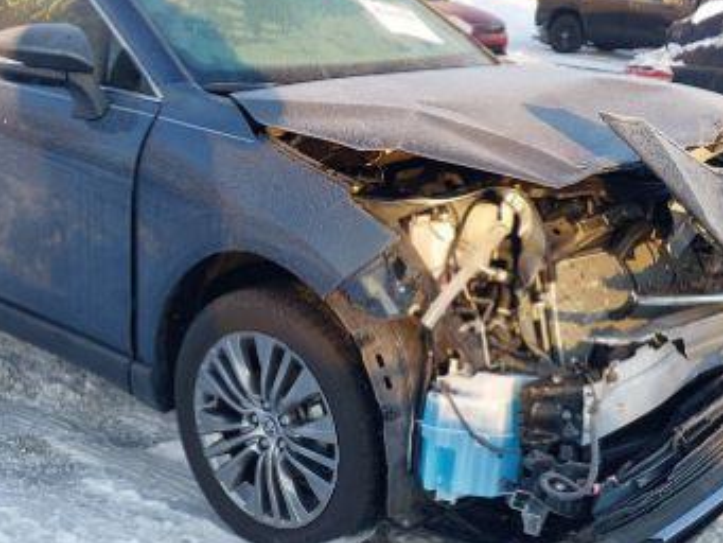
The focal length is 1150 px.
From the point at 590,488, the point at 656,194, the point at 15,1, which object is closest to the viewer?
the point at 590,488

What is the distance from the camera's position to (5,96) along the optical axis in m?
4.09

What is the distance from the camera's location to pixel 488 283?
3.18 meters

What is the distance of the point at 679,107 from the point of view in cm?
370

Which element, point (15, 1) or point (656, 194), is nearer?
point (656, 194)

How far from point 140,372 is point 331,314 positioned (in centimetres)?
85

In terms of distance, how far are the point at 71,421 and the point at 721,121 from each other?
2631 mm

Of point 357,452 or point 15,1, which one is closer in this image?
point 357,452

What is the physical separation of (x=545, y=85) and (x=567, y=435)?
4.24 ft

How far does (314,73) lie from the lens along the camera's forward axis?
3932 mm

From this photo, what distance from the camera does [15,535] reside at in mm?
3493

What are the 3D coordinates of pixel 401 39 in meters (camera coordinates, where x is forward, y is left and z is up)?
(4.49, -0.15, 0.90)

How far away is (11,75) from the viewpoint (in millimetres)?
3838

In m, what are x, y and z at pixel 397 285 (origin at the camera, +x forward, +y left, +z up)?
(3.03, -0.09, -0.04)

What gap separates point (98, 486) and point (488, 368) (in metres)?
1.56

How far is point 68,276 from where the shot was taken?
3.94 metres

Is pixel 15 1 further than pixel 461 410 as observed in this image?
Yes

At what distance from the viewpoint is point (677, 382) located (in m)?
3.43

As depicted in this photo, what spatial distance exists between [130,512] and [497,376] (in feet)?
4.59

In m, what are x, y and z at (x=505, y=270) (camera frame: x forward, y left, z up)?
(3.18, -0.40, 0.00)

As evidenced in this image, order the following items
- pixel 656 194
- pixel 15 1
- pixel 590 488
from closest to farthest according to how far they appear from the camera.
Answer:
pixel 590 488
pixel 656 194
pixel 15 1

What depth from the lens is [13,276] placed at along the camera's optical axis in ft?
13.6

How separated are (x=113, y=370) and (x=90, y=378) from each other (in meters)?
1.06
